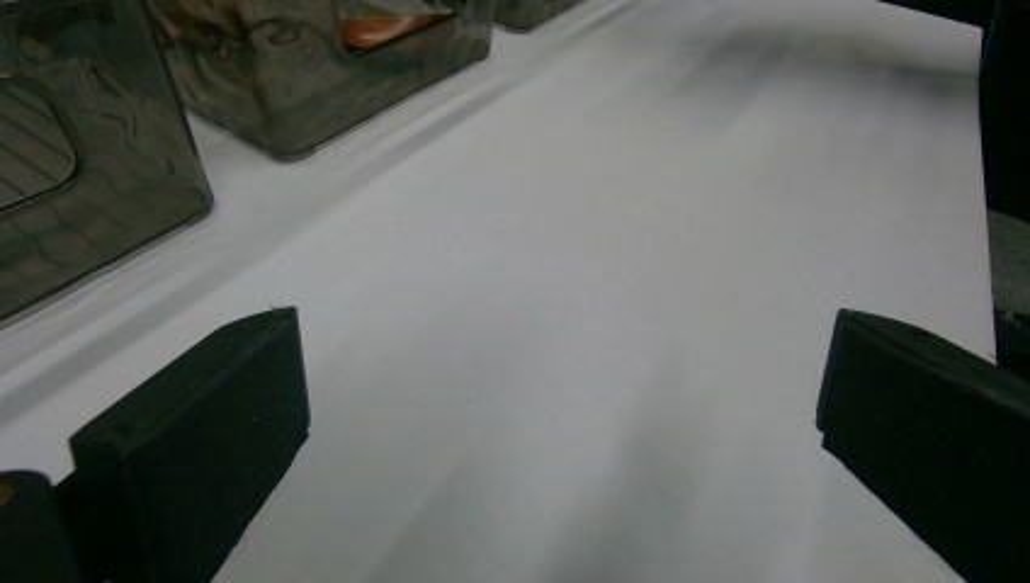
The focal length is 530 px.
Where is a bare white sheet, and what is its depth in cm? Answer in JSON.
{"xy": [584, 304], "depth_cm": 18.1}
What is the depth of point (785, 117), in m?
0.289
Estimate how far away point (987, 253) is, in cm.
22.5
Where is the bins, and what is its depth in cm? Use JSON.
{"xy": [329, 61], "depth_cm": 20.4}
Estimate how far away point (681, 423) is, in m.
0.154
